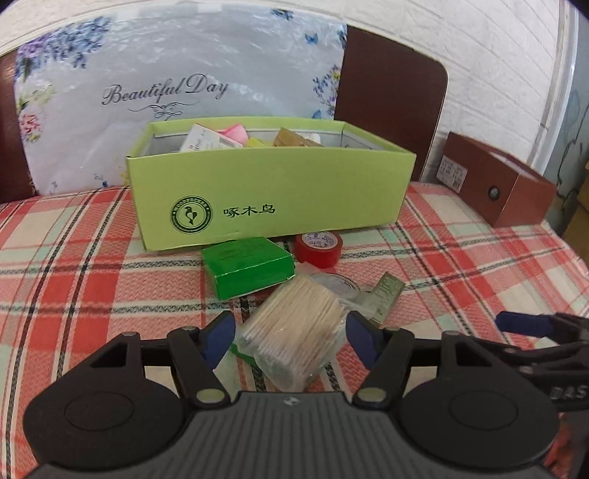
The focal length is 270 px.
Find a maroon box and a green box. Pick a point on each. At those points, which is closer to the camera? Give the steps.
Maroon box: at (506, 192), depth ≈ 34.3 cm
Green box: at (242, 266), depth ≈ 18.9 cm
Depths: 18.9 < 34.3
Closer: green box
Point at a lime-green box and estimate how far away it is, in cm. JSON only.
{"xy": [191, 198], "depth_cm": 20.6}
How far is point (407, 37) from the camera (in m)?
0.32
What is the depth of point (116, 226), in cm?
25.8
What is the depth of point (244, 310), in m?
0.21
